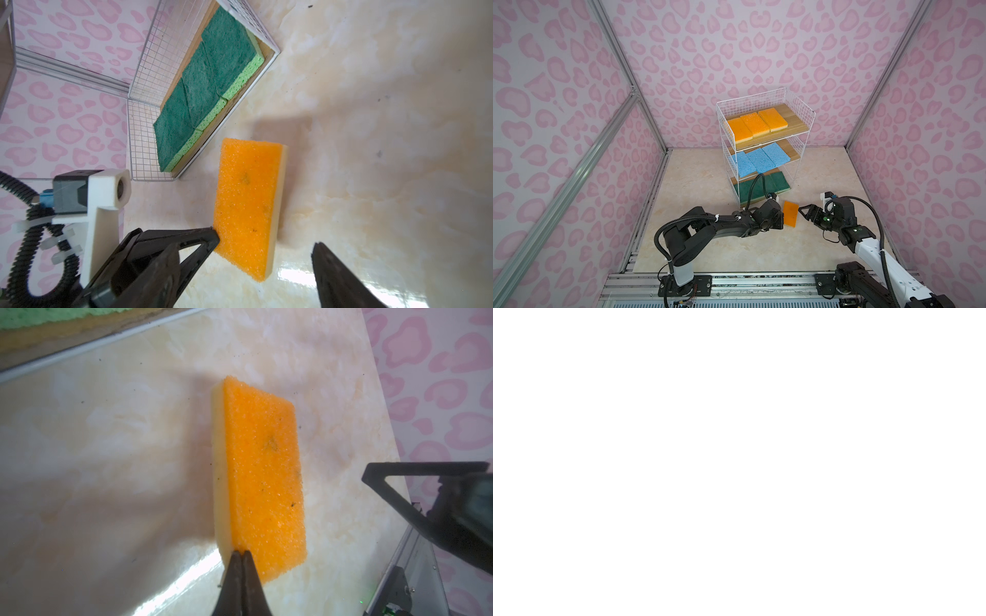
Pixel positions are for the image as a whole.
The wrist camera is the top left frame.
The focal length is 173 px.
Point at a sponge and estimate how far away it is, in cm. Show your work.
Pixel: (245, 202)
Edges: (240, 269), (255, 141)
Size in pixels = √((255 − 240)² + (269 − 141)²) = 129 px
Actual size ≈ 11.4 cm
Distance from the camera = focal length × actual size / size in pixels = 173 × 11.4 / 129 = 15.3 cm
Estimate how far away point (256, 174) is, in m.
0.158
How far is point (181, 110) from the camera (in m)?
0.302
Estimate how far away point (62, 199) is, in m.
0.137
